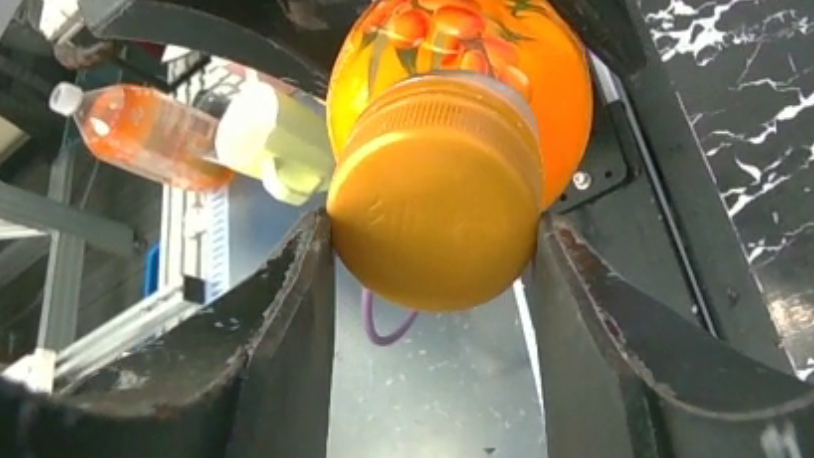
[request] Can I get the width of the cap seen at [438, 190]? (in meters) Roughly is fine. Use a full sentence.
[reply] The cap seen at [438, 190] is roughly 0.04 m across.
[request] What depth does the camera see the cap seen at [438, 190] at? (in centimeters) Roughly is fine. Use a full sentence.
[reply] The cap seen at [438, 190] is at a depth of 13 cm.
